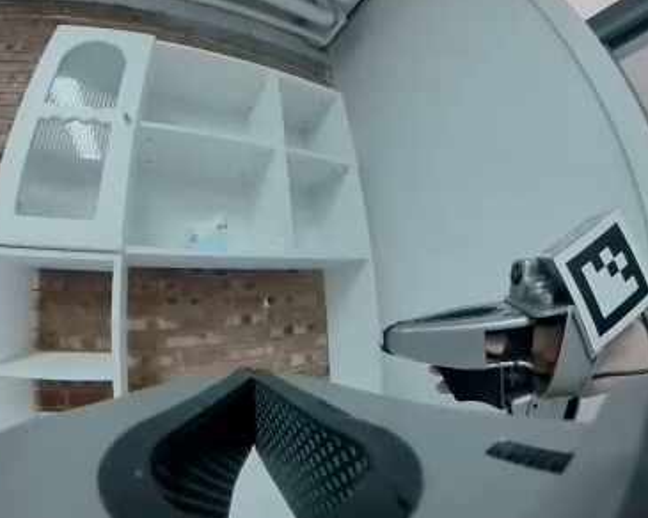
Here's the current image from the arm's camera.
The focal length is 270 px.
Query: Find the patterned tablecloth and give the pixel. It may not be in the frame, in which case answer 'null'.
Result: null
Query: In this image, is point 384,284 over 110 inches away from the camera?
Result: No
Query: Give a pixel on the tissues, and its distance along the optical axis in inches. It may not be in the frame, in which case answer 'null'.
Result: 208,238, 23.6 inches
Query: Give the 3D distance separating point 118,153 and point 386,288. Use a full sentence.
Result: The direct distance between point 118,153 and point 386,288 works out to 44.2 inches.
